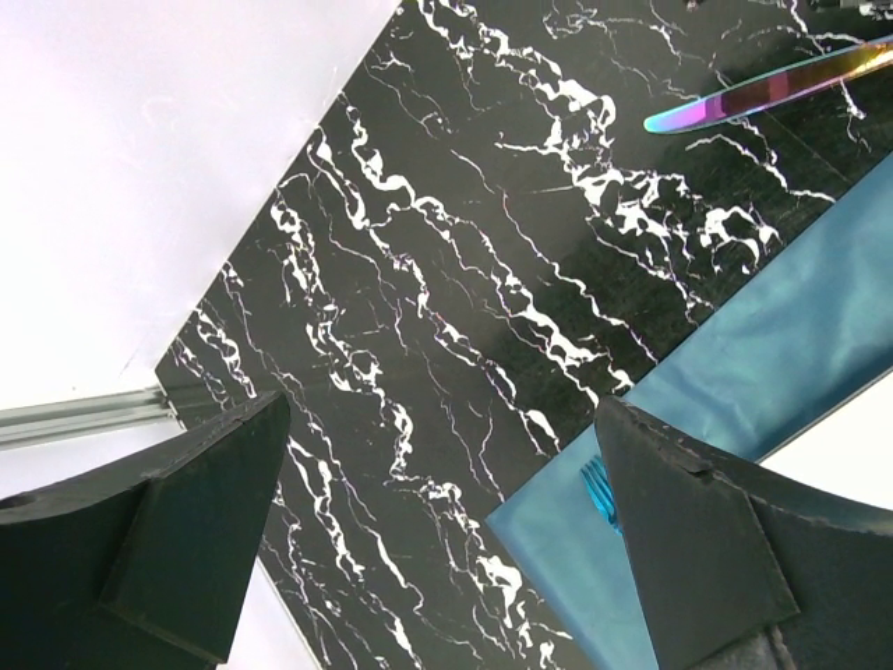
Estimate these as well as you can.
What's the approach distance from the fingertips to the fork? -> 3.8 in
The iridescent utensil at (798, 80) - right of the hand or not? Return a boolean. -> True
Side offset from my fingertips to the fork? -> 4.1 in right
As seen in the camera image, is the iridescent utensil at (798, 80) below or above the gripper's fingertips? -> Above
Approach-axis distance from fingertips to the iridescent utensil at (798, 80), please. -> 9.7 in
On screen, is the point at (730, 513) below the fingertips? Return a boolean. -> True
